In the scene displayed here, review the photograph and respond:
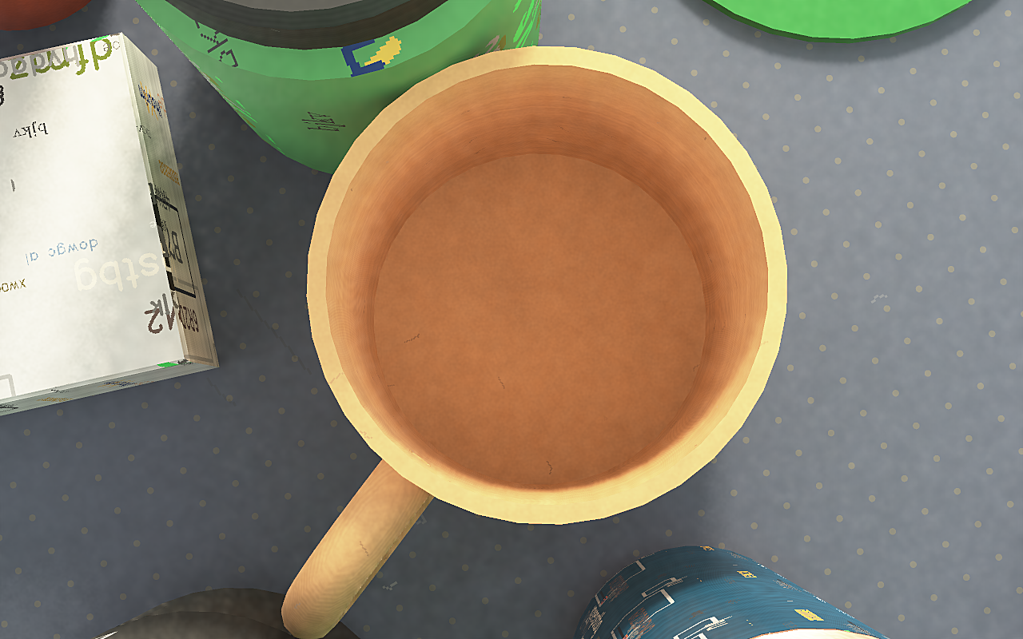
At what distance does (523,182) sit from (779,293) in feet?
0.306

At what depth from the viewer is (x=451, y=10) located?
8.69 inches

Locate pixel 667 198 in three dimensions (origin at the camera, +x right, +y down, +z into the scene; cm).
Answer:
(3.2, -2.5, 30.2)

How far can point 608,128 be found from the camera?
276mm

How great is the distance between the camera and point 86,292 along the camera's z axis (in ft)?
0.943

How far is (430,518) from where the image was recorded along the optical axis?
0.314 metres

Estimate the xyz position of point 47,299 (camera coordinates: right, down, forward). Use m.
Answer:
(-0.090, -0.004, 0.287)

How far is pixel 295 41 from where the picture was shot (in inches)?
8.31

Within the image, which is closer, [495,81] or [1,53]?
[495,81]

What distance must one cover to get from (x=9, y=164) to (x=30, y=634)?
0.099 m

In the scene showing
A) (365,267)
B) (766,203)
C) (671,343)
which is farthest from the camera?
(671,343)

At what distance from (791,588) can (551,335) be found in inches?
3.66

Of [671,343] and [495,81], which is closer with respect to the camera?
[495,81]

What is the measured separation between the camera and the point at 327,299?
236 millimetres

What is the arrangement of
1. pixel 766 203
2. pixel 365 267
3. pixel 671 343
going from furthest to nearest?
pixel 671 343, pixel 365 267, pixel 766 203

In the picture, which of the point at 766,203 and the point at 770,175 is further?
the point at 770,175

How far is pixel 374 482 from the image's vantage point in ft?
0.799

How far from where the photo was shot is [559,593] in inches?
12.30

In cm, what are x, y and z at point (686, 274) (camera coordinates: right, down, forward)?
(3.7, -1.0, 31.3)

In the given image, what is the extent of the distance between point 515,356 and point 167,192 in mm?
79

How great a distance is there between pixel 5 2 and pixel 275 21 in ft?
0.377

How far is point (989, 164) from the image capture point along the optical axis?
1.045 feet

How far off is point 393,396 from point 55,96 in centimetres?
9.1
